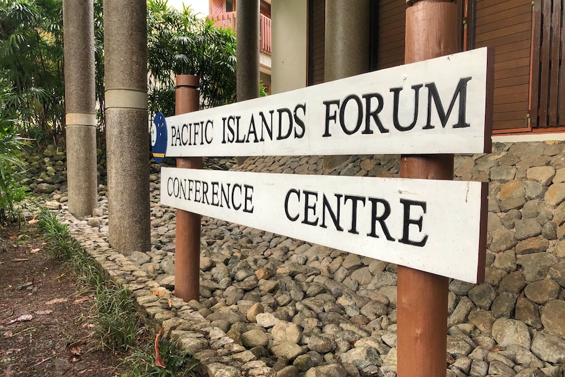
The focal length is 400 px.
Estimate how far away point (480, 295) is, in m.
2.611
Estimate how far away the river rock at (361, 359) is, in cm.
218.2
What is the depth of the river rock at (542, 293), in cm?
245.1
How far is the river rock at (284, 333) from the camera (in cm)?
243.0
